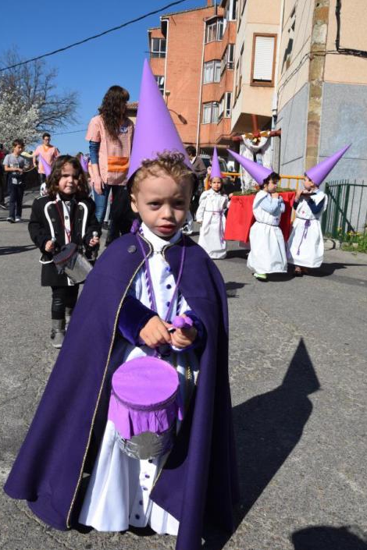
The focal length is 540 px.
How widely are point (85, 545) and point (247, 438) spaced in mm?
1232

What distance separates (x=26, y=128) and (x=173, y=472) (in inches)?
2253

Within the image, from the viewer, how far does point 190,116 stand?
141ft

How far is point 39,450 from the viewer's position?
2.08 m

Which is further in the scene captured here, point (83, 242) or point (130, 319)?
point (83, 242)

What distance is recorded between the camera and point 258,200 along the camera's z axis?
27.1ft

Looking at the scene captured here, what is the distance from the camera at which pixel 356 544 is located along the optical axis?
7.58ft

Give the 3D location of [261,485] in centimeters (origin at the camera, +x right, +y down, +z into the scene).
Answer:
(39, 105, 268)

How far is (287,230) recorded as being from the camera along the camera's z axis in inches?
364

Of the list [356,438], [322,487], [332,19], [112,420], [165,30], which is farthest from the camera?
[165,30]

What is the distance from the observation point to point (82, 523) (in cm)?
219

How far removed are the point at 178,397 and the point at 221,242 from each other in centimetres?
784

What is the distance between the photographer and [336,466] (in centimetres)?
288

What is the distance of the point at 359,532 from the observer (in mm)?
2379

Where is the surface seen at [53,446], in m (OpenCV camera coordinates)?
(-0.51, 0.67, 2.09)

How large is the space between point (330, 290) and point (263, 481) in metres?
5.04

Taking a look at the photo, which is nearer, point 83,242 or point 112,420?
point 112,420

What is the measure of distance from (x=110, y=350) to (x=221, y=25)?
41681mm

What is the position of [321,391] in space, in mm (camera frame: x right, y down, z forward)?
(993, 839, 3871)

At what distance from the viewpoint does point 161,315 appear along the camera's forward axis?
2.11 meters

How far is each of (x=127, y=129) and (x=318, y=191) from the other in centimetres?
417

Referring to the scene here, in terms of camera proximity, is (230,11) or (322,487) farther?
(230,11)

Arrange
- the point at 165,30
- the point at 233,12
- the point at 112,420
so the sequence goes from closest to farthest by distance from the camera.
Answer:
the point at 112,420, the point at 233,12, the point at 165,30
